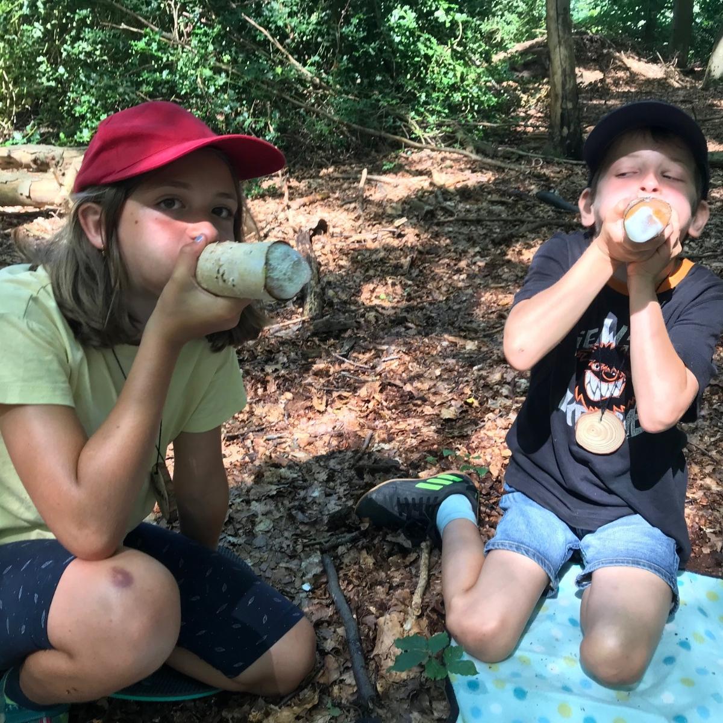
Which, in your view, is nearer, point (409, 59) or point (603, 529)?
point (603, 529)

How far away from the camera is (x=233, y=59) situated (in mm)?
8625

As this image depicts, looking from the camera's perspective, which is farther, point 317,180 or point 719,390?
point 317,180

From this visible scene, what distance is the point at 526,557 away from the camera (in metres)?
2.06

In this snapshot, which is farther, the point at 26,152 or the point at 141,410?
the point at 26,152

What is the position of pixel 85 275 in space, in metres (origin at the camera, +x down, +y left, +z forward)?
(-0.22, 0.70, 1.54)

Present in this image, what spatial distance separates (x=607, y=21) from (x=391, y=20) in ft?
50.8

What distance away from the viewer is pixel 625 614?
188 cm

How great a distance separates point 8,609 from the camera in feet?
4.88

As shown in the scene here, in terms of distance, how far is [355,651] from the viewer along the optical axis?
1.98 m

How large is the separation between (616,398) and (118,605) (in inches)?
64.1

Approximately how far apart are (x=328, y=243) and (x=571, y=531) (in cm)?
415

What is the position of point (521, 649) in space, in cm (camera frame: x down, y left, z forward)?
(95, -53, 200)

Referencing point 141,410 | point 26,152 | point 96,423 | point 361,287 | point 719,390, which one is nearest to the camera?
point 141,410

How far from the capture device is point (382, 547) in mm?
2432

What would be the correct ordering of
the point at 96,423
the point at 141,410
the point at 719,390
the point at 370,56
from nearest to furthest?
the point at 141,410, the point at 96,423, the point at 719,390, the point at 370,56

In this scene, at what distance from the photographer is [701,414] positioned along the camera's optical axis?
3.10 metres

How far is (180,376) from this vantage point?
1.82 meters

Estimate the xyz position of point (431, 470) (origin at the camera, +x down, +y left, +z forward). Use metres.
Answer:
(0.51, -0.33, 2.83)

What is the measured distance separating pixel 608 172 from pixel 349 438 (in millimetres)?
1786

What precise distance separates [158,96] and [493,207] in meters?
5.49

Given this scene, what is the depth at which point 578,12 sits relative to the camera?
79.6ft

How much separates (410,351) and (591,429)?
1957 mm
